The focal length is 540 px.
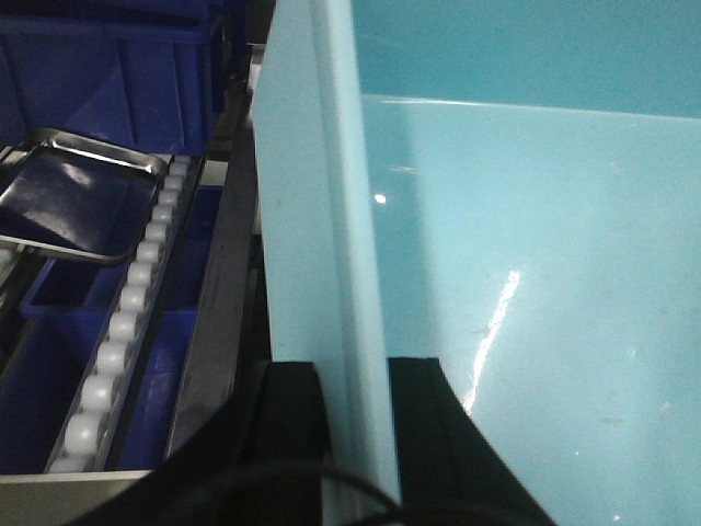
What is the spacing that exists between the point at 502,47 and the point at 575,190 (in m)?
0.07

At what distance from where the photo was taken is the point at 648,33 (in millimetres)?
212

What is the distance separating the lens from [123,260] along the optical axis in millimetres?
562

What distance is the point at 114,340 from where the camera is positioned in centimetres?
47.0

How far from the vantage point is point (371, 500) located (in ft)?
0.27

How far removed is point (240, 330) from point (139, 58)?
368mm

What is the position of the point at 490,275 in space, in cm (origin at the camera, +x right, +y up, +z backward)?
(6.0, -1.4, -21.3)

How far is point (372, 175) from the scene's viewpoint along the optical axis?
222 mm

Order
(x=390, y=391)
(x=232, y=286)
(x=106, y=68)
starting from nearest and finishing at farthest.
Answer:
(x=390, y=391)
(x=232, y=286)
(x=106, y=68)

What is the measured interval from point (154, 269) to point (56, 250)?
9.6 centimetres

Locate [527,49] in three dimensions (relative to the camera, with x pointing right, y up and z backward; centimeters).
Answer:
(7.5, 7.6, -21.6)

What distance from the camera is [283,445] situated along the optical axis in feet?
0.28

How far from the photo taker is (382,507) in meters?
0.08

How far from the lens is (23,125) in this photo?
2.164 ft

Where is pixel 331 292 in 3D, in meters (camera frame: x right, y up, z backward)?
(-0.001, -0.011, -0.113)

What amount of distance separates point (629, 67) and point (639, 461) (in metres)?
0.15

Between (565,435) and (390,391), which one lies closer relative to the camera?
(390,391)

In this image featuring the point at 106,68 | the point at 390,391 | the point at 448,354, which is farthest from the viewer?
the point at 106,68

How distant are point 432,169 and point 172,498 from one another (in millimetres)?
174

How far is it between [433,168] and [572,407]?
0.349ft

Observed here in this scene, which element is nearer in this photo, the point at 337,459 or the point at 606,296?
the point at 337,459

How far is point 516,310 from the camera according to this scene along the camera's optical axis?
212 mm

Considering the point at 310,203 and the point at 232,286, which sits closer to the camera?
the point at 310,203
